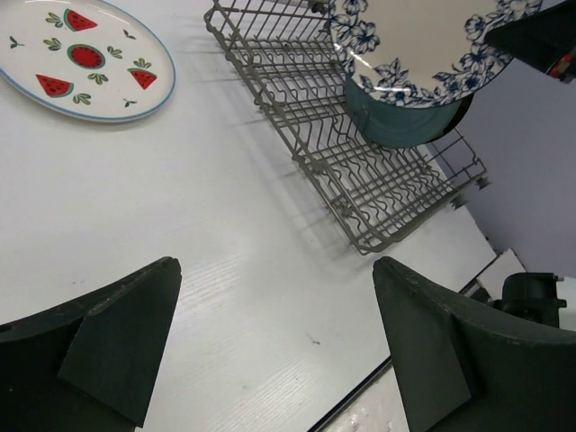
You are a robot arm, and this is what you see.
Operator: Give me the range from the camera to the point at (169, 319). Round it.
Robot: About 5 inches.
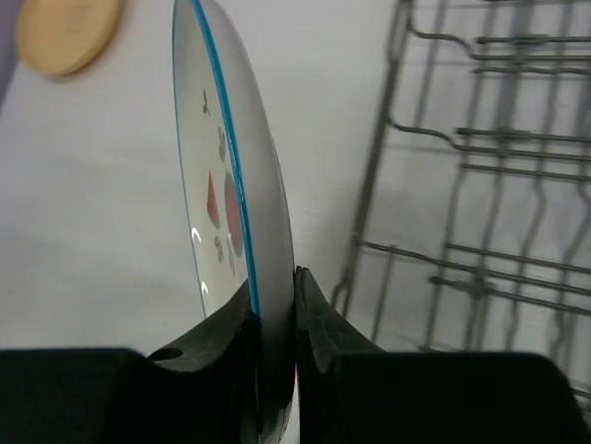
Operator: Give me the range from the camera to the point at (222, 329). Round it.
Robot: About 3 inches.
